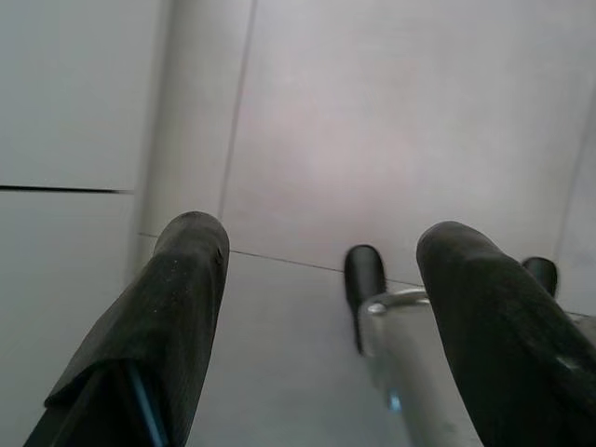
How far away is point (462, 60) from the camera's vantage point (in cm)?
62.4

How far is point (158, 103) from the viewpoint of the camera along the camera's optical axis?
654 millimetres

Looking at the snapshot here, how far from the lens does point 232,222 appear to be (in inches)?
26.36

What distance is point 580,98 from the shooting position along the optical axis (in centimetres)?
62.1

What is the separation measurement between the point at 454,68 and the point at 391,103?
0.118 metres

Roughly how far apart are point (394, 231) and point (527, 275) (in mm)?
596

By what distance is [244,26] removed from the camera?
641 mm

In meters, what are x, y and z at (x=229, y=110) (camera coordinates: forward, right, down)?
(0.652, -0.123, -0.193)

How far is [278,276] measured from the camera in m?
0.677

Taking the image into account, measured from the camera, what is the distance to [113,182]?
0.545m

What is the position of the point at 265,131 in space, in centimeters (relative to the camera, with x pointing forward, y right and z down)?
(65.1, -6.1, -15.6)

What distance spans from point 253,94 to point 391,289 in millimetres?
410

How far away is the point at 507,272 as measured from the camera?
72mm

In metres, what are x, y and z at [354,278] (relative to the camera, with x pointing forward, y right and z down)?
(0.646, 0.090, 0.096)

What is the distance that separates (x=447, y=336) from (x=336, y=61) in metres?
0.623

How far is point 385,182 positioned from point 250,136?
0.245 meters

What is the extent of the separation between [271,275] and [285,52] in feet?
1.259

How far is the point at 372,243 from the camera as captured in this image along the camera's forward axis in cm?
66.0
